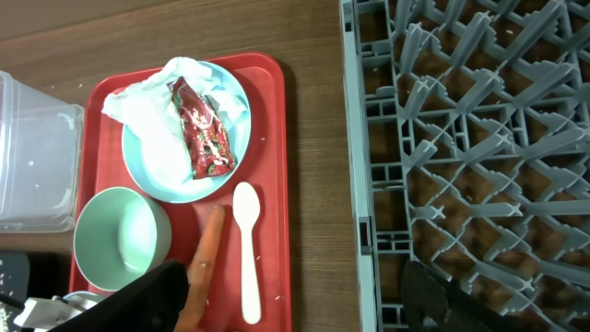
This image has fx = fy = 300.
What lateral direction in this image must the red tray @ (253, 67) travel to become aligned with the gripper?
Right
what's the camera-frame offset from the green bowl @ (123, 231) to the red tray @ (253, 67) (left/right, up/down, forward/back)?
Right 0.174 m, then up 0.216 m, then back 0.008 m
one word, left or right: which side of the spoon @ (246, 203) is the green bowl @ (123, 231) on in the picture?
Left
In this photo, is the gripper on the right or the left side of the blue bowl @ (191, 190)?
Right
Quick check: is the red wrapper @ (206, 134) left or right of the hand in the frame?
Left
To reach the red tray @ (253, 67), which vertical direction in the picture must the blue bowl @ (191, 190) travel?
Up
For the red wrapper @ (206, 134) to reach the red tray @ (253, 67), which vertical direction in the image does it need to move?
Up
